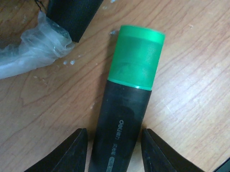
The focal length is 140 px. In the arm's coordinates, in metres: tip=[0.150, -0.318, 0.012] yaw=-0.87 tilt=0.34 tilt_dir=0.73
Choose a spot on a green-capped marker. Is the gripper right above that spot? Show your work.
Green-capped marker: at (133, 90)
Going straight down, the gripper lands at: (114, 137)
Error right in the image ~ 0.009 m
Error up in the image ~ 0.034 m
Image right, in the arm's axes = (cos(yaw), sin(yaw)) = (cos(-0.87), sin(-0.87)) = (0.645, -0.764)
Image up, in the arm's axes = (-sin(yaw), cos(yaw)) = (0.764, 0.645)
Move = error right * image right + error up * image up = 0.009 * (0.645, -0.764) + 0.034 * (0.764, 0.645) = (0.032, 0.015) m
Target = tip + move = (0.150, -0.318) + (0.032, 0.015) = (0.182, -0.303) m
Length of the move = sqrt(0.032**2 + 0.015**2) = 0.035 m
Lined up (within 0.02 m)? 0.035 >= 0.02, so no
